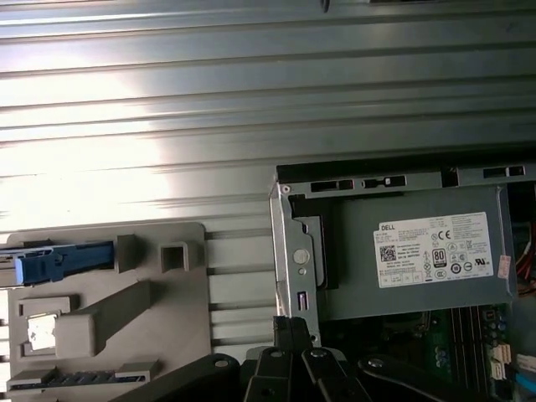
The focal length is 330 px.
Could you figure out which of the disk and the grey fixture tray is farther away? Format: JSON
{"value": "grey fixture tray"}
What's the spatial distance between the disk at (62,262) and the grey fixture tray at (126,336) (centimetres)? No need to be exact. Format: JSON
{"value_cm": 15}
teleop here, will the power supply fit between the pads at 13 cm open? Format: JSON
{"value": true}
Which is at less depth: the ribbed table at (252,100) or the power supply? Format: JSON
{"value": "power supply"}
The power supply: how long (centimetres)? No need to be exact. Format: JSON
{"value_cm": 12}
